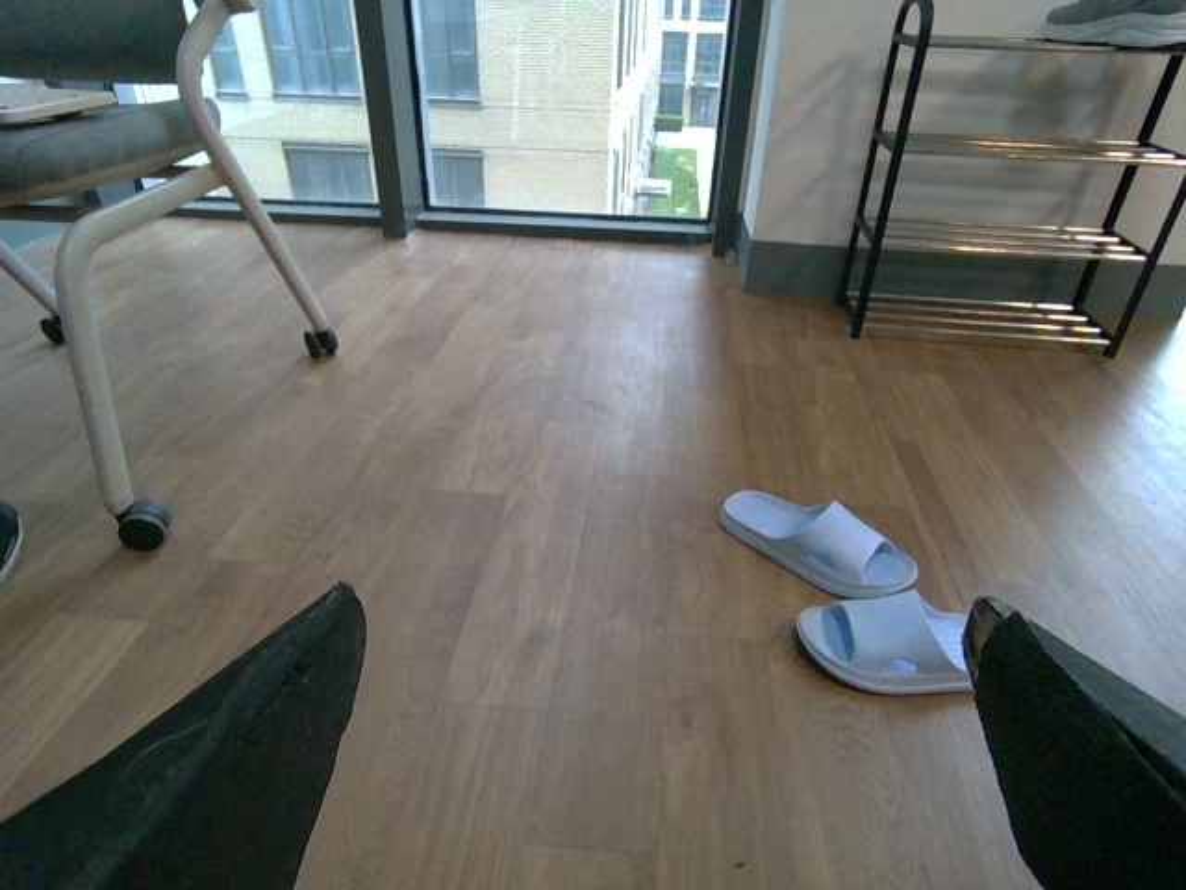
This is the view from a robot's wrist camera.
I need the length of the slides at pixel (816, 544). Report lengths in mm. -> 225 millimeters
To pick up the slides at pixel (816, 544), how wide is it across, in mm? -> 96 millimeters
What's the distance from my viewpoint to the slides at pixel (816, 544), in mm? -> 819 millimeters
